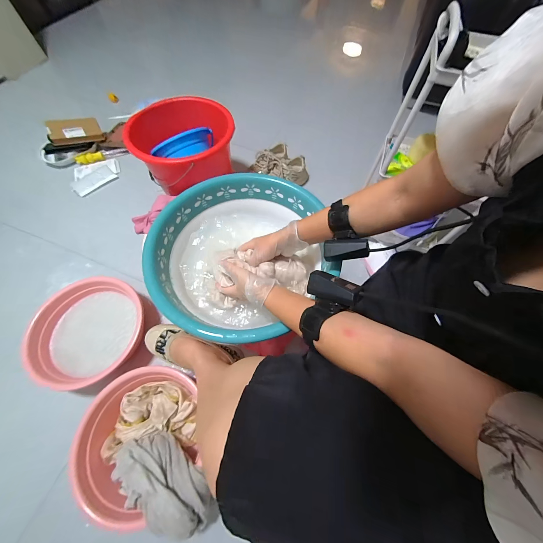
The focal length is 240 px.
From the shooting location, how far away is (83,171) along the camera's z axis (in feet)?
3.517

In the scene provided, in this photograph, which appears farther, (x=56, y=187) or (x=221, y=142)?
(x=56, y=187)

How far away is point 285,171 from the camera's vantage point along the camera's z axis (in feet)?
3.133

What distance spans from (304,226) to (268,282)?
0.402 ft

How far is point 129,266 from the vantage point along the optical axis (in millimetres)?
874

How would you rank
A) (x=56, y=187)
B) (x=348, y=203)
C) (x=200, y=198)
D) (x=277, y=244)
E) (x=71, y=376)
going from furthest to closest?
(x=56, y=187)
(x=71, y=376)
(x=200, y=198)
(x=277, y=244)
(x=348, y=203)

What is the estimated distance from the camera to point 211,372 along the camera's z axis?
406mm

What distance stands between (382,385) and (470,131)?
24.2cm

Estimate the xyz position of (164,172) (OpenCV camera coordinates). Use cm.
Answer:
(-36.5, -33.8, 80.6)

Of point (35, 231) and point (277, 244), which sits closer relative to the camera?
point (277, 244)

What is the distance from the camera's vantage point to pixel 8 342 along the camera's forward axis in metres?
0.945

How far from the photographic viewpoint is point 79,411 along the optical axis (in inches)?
38.04

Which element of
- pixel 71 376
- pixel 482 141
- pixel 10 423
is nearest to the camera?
pixel 482 141

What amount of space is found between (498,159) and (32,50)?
244.5cm

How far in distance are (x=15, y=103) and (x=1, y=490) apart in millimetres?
1927

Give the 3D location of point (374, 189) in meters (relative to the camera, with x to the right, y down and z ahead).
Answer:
(0.157, -0.125, 0.358)

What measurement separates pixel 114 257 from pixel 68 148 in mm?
623

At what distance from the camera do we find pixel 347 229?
383mm

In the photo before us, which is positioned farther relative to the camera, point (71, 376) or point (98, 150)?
point (98, 150)

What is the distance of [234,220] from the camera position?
59.4 centimetres

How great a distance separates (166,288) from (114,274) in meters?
0.535

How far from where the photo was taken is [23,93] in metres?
1.437

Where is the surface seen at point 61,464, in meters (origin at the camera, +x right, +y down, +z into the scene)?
(-0.736, 0.677, 0.826)
